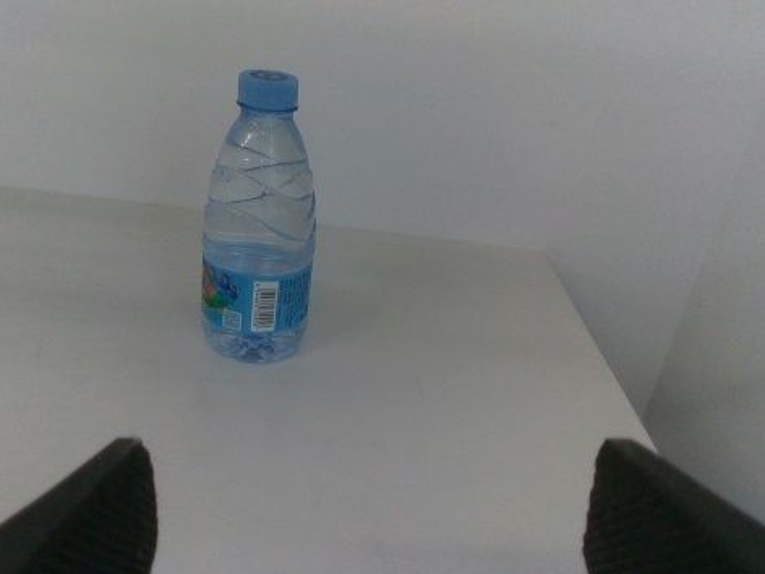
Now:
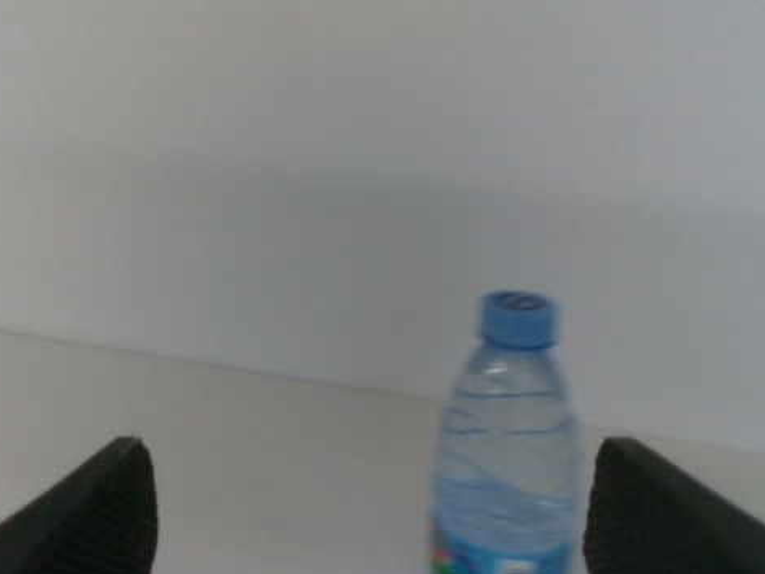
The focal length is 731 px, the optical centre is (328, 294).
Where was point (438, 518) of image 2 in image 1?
[207, 259]
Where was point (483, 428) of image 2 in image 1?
[242, 179]
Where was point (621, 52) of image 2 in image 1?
out of view
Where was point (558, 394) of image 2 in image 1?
[299, 153]
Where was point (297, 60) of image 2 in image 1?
out of view
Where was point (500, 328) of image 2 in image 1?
[254, 96]
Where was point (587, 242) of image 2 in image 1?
[336, 60]
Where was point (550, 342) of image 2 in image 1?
[292, 107]
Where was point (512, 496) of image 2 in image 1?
[265, 232]
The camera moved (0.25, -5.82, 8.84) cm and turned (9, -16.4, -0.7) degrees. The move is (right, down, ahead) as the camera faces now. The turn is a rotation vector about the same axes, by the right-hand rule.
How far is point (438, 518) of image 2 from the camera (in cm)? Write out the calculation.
In image 1: (207, 259)
Lens distortion: small
Corrected for the turn = (207, 259) rotated by (-9, 16.4, 0.7) degrees = (418, 375)
Parallax in y = 375 − 518 = -143 px
Pixels from centre = 375 − 294 = 81 px
Depth = (focal length × move down − pixels from centre × move ahead) ÷ parallax = (731 × (-5.82) − 81 × 8.84) ÷ (-143) = (-4254.42 − 716.04) ÷ (-143) = -4970.46 ÷ (-143) = 34.8 cm
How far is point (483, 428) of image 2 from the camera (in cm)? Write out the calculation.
In image 1: (242, 179)
Lens distortion: small
Corrected for the turn = (242, 179) rotated by (-9, 16.4, 0.7) degrees = (454, 295)
Parallax in y = 295 − 428 = -133 px
Pixels from centre = 295 − 294 = 1 px
Depth = (focal length × move down − pixels from centre × move ahead) ÷ parallax = (731 × (-5.82) − 1 × 8.84) ÷ (-133) = (-4254.42 − 8.84) ÷ (-133) = -4263.26 ÷ (-133) = 32.1 cm
